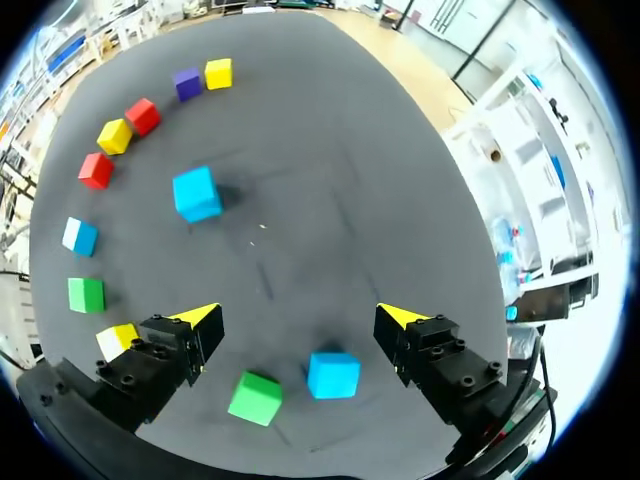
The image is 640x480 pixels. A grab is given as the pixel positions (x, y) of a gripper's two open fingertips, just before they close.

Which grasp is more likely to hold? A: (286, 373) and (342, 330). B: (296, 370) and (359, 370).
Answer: B

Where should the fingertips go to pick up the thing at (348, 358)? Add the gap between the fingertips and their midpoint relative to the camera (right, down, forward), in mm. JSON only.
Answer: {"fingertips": [[303, 391], [357, 350]], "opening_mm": 56, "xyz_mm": [20, 111, 142]}

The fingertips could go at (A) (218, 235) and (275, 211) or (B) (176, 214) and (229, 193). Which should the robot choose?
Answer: B

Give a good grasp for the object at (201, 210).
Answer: [[172, 209], [231, 189]]

